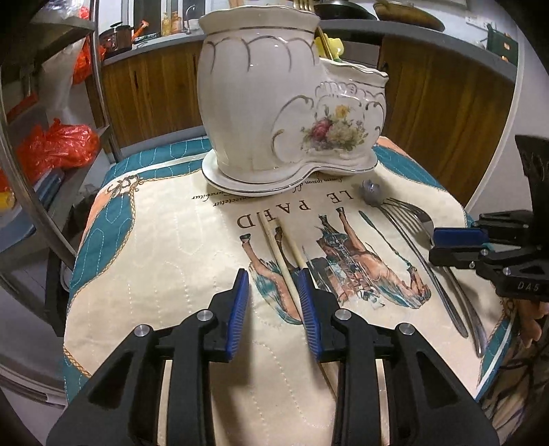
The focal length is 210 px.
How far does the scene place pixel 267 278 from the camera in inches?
5.13

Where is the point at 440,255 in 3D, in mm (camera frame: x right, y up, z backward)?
(133, -24, -127)

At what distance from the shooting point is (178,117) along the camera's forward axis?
4.104ft

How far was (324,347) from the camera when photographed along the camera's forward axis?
0.212 ft

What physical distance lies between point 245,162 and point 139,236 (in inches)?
4.08

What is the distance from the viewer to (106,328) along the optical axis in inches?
3.62

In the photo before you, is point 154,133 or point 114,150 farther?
point 154,133

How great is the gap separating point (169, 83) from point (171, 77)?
4.3 cm

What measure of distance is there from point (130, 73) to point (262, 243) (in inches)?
59.35

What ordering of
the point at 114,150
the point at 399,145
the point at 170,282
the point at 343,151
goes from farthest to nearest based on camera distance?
the point at 114,150 → the point at 399,145 → the point at 343,151 → the point at 170,282

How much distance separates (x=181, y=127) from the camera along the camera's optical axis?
1.31 meters

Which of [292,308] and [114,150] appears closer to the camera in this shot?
[292,308]

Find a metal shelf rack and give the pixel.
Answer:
[41,203]

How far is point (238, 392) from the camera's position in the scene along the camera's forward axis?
0.266ft

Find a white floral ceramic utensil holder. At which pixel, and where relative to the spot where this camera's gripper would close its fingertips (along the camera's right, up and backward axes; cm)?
(280, 103), offset (0.6, 10.8, 1.9)

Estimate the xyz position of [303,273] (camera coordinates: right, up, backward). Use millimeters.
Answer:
(18, -27, -115)

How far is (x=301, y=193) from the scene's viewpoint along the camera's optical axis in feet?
0.63

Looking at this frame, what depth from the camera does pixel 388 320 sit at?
10.9 cm

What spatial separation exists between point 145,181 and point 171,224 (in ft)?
0.24
